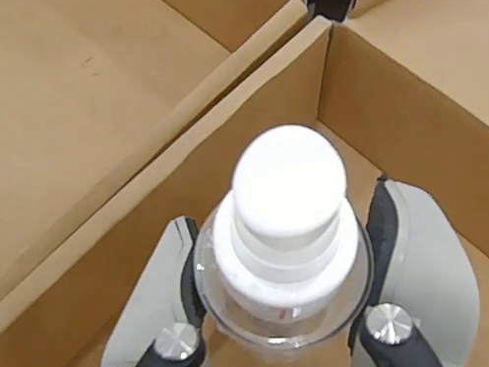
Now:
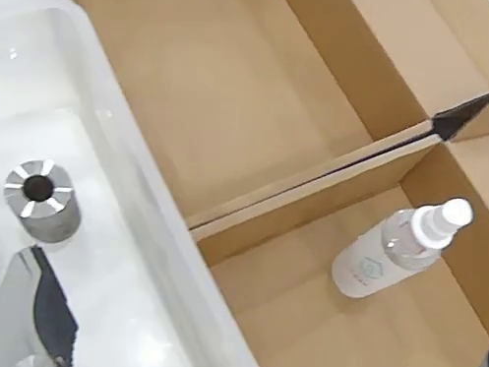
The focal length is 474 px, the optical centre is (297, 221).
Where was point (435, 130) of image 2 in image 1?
[315, 11]
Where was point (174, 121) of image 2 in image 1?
out of view
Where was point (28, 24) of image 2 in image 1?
out of view
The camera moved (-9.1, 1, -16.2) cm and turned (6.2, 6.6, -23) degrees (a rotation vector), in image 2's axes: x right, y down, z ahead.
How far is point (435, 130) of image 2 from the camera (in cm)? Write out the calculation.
Same point in image 1: (315, 11)
Lens distortion: small
Without the rotation = (315, 11) rotated by (-6.2, -6.6, 23) degrees = (329, 82)
Parallax in x = 329 − 435 = -106 px
Pixels from centre = 329 − 297 = 32 px
Depth = (focal length × move right − pixels from centre × move ahead) / parallax = (474 × (-9.1) − 32 × (-16.2)) / (-106) = (-4313.4 − (-518.4)) / (-106) = -3795 / (-106) = 35.8 cm
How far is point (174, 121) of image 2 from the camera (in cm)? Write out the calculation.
Same point in image 1: out of view, so can't triangulate
Depth by eye ≈ 37.3 cm
